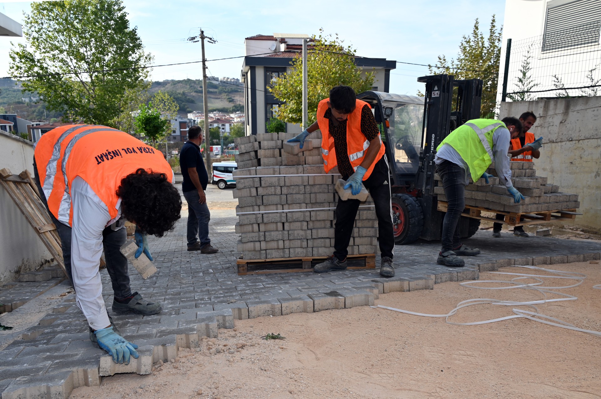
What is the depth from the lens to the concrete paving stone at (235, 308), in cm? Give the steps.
Edge pixels: (214, 309), (247, 306)
Real span parallel to the image plane ≈ 28.8 cm
Apparent span = sqrt((247 - 214)^2 + (309 - 306)^2) = 33 px
Focal length ≈ 390 px
Depth = focal length * real span / apparent span = 390 * 28.8 / 33 = 340.4 cm
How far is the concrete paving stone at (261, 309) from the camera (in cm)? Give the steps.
Edge pixels: (248, 309), (281, 306)
Real span parallel to the image plane ≈ 29.2 cm
Apparent span = sqrt((281 - 248)^2 + (309 - 306)^2) = 33 px
Depth = focal length * real span / apparent span = 390 * 29.2 / 33 = 345.1 cm
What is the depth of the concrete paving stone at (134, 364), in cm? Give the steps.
Edge pixels: (99, 360), (153, 358)
Real span parallel to the image plane ≈ 34.5 cm
Apparent span = sqrt((153 - 99)^2 + (360 - 358)^2) = 54 px
Depth = focal length * real span / apparent span = 390 * 34.5 / 54 = 249.2 cm
